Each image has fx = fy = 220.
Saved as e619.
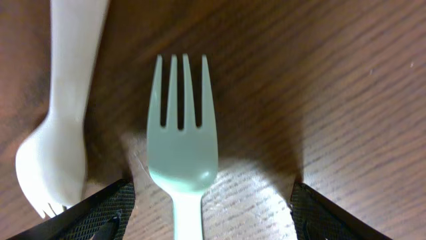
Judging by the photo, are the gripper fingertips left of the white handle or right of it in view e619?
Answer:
Right
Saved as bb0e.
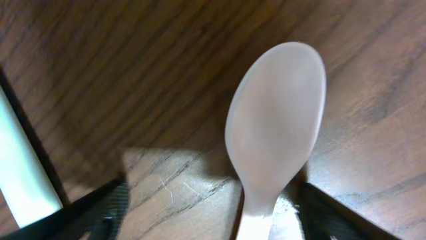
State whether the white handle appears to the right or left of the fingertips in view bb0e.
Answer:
Left
